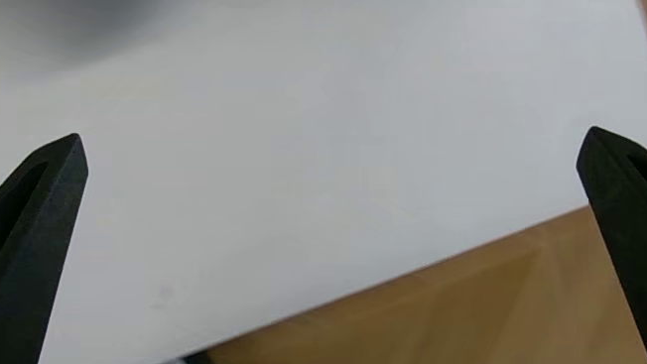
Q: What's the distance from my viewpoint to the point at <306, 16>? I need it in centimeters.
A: 35.4cm
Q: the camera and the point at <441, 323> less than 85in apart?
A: Yes
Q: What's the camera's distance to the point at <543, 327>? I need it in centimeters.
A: 122.9cm
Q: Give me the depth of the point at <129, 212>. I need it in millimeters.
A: 332mm
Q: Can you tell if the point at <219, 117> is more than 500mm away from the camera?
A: No
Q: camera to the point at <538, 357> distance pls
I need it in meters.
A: 1.228m
